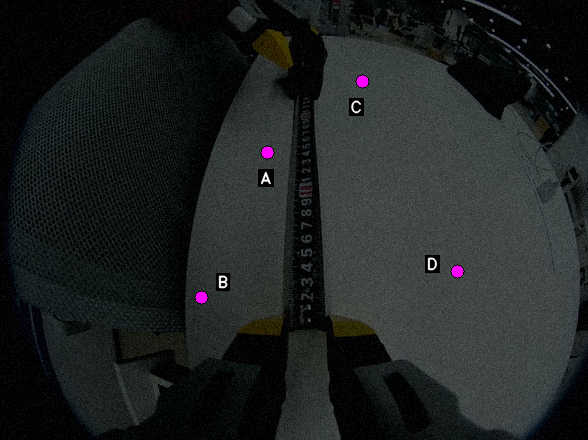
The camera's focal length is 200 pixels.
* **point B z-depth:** 5.1 inches
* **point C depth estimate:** 9.4 inches
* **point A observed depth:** 7.0 inches
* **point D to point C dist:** 11.6 inches
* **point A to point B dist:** 5.6 inches
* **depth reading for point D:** 5.2 inches
